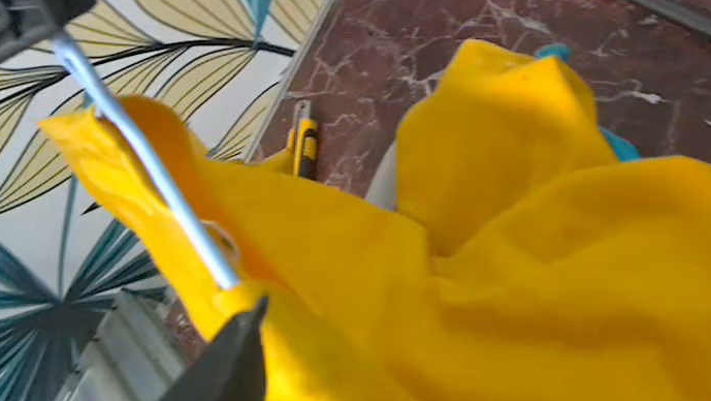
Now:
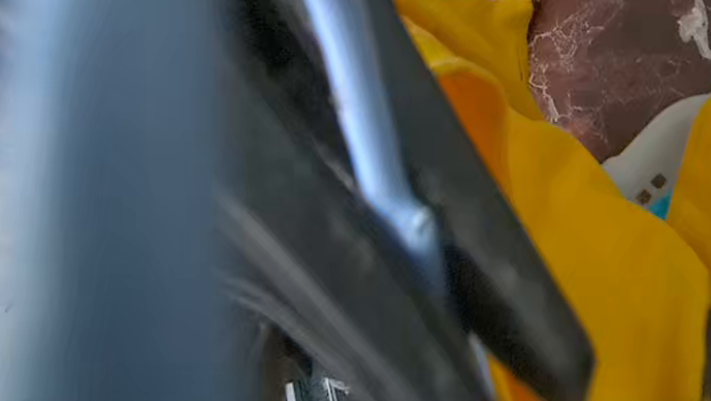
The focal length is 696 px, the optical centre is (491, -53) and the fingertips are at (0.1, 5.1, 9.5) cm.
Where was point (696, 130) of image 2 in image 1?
[399, 144]
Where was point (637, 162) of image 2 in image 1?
[378, 202]
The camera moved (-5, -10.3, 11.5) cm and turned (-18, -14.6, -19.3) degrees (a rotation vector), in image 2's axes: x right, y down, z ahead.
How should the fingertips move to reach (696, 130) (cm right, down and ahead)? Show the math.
Match in image 1: (399, 144)
Lens distortion: small
Corrected for the turn = (399, 144) rotated by (18, 14.6, 19.3) degrees = (554, -88)
Parallax in y = -88 − 130 = -218 px
Pixels from centre = -88 − (-53) = -35 px
Depth = (focal length × move down − pixels from centre × move ahead) / parallax = (696 × (-10.3) − (-35) × 11.5) / (-218) = (-7168.8 − (-402.5)) / (-218) = -6766.3 / (-218) = 31.0 cm
Right of the camera ≈ 9.2 cm
Down from the camera ≈ 7.6 cm
Offset = (right, down, depth) − fingertips = (9.2, 7.6, 31.0) − (0.1, 5.1, 9.5) = (9.1, 2.5, 21.5) cm
Between the fingers? no
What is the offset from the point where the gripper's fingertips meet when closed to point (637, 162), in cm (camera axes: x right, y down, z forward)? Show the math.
Match in image 1: (378, 202)
Lens distortion: small
Corrected for the turn = (378, 202) rotated by (18, 14.6, 19.3) degrees = (519, -45)
Parallax in y = -45 − 162 = -207 px
Pixels from centre = -45 − (-53) = 8 px
Depth = (focal length × move down − pixels from centre × move ahead) / parallax = (696 × (-10.3) − 8 × 11.5) / (-207) = (-7168.8 − 92) / (-207) = -7260.8 / (-207) = 35.1 cm
Right of the camera ≈ 7.4 cm
Down from the camera ≈ 10.1 cm
Offset = (right, down, depth) − fingertips = (7.4, 10.1, 35.1) − (0.1, 5.1, 9.5) = (7.3, 5.0, 25.6) cm
Between the fingers? no
